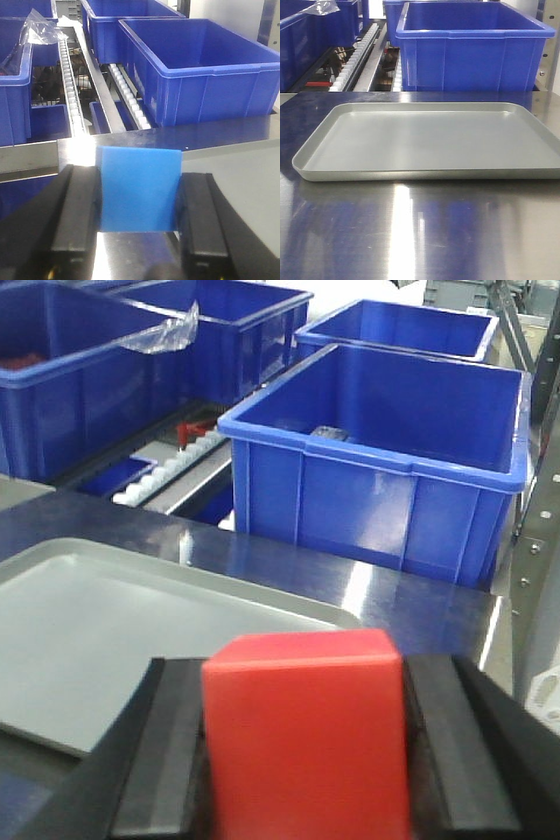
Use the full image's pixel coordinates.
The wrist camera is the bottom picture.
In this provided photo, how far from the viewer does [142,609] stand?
22.67 inches

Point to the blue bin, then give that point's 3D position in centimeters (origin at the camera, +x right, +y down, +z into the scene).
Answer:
[377,455], at (11.1, -11.9, 64.6)

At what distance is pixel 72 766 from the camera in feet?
1.36

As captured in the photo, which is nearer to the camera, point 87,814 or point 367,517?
point 87,814

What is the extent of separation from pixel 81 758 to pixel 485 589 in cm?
49.6

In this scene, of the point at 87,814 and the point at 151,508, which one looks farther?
the point at 151,508

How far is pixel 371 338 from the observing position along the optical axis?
1.43 metres

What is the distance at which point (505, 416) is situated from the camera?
1.00 meters

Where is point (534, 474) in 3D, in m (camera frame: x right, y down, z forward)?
(0.384, -0.128, 0.854)

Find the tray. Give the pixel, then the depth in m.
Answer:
(87, 631), 0.541 m

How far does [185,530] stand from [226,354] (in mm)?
590

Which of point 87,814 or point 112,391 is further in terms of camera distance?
point 112,391

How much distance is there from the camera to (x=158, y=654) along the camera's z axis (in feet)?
1.68

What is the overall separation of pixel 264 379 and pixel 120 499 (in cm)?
62.5

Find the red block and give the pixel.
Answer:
(306, 736)

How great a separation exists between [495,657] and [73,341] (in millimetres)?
1052

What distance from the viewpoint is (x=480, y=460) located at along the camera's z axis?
3.427ft

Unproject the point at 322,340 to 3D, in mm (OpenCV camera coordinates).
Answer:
(80, -413, 1066)

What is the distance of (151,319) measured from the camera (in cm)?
111.9

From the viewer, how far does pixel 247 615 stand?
0.58 meters
